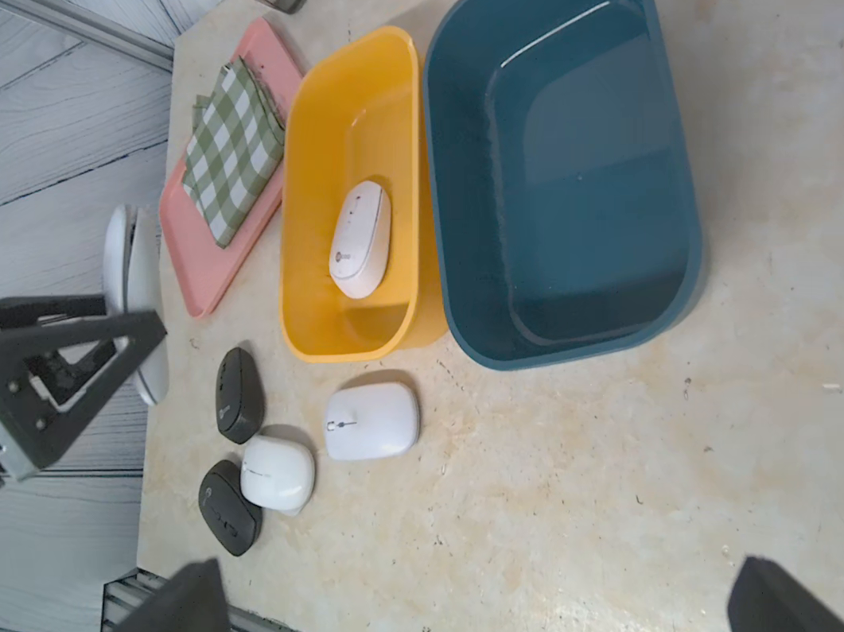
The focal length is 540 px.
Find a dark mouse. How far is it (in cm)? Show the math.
Position in the image: (231, 515)
Opposite edges: (209, 470), (249, 546)
Size in pixels = √((249 - 209)² + (546 - 470)²) = 86 px
Real size ≈ 8.2 cm
Distance = focal length × real size / size in pixels = 540 × 8.2 / 86 = 51.5 cm
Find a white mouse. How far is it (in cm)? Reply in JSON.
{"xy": [374, 412], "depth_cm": 43.6}
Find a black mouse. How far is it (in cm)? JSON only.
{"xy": [241, 396], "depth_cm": 53.8}
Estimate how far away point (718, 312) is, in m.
0.306
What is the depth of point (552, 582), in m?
0.348
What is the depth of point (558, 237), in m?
0.368
